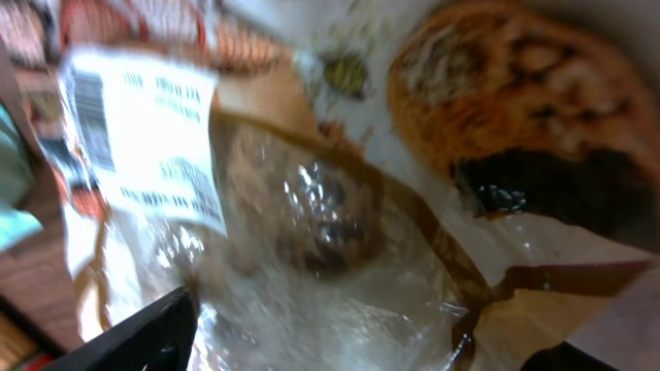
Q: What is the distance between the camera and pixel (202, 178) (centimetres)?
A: 9.1 cm.
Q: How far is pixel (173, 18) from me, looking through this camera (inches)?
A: 3.5 in.
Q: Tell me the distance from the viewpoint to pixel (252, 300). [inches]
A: 3.9 in.
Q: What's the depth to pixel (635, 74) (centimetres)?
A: 6.8 cm.
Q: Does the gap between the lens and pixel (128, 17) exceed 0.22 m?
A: Nope.
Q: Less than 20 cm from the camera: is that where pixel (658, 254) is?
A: Yep.
